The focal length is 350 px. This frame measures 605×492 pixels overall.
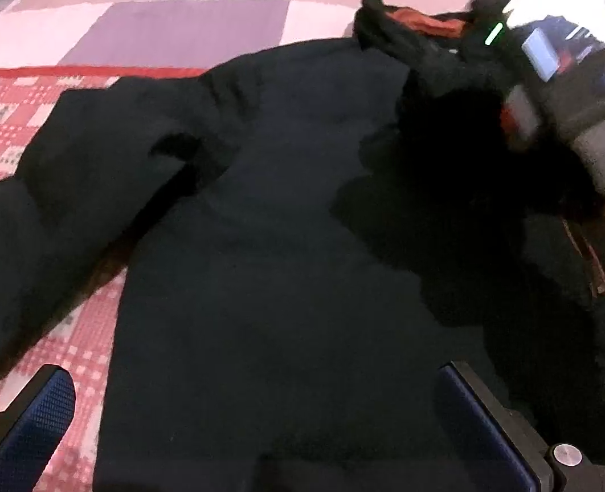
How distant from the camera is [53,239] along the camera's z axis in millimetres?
204

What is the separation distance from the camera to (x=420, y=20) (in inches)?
15.00

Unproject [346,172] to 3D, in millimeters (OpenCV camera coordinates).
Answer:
(34, -56, 282)

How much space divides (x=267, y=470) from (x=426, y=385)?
0.344ft

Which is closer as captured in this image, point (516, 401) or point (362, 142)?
point (516, 401)

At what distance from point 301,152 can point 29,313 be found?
9.31 inches

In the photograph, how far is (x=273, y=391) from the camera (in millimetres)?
199

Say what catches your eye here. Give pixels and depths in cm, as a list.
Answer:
- large dark navy padded jacket (267,218): 26.0 cm

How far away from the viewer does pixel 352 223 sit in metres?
0.261

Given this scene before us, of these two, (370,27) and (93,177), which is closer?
(93,177)

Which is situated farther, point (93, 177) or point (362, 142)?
point (362, 142)

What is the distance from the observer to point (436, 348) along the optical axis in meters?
0.218

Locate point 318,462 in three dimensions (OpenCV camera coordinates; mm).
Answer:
(13, 119, 179)

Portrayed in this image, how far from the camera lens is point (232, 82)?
0.318 meters

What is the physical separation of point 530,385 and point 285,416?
0.545ft

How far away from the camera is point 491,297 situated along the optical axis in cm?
23.7

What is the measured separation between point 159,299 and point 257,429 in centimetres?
10.1

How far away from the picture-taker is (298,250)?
0.250 meters
